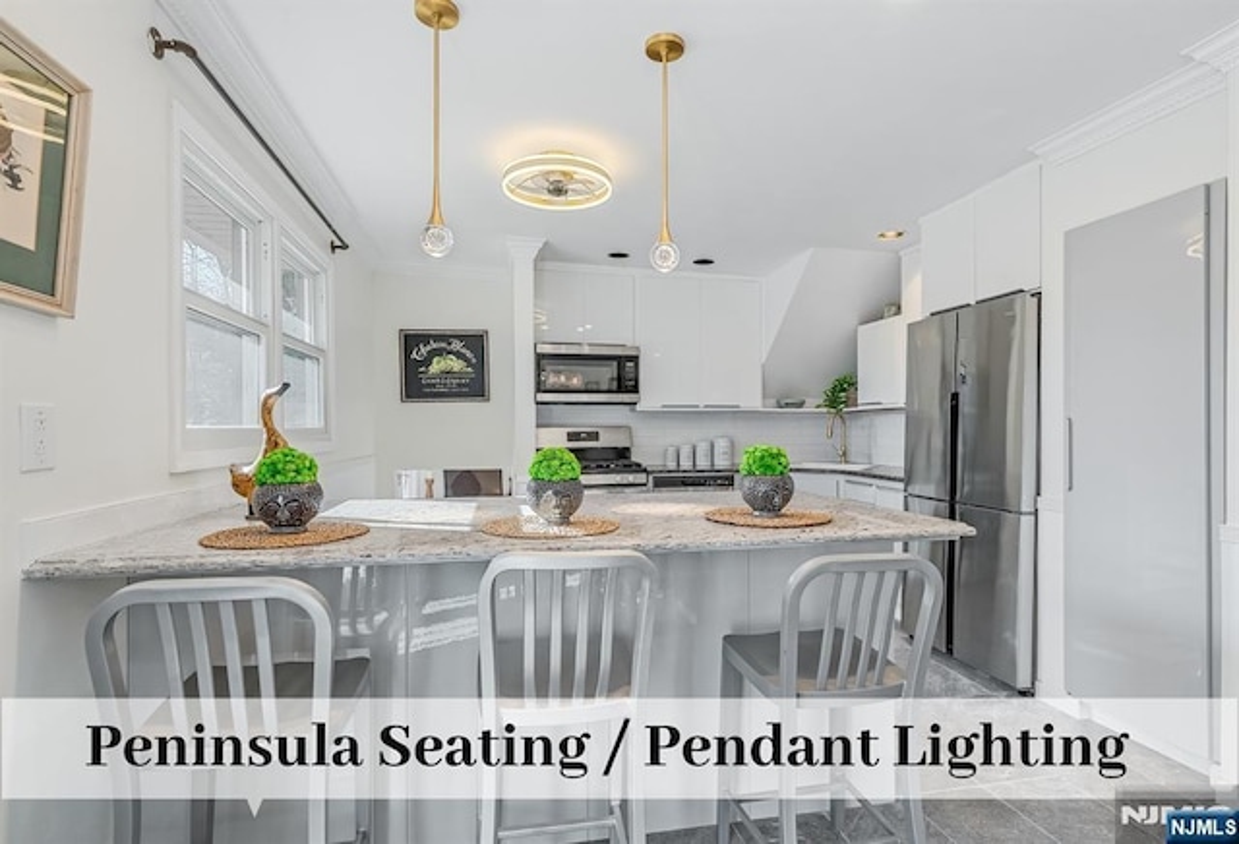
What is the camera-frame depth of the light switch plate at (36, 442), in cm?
127.9
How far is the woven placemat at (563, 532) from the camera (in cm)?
162.3
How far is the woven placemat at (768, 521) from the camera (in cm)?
175.5
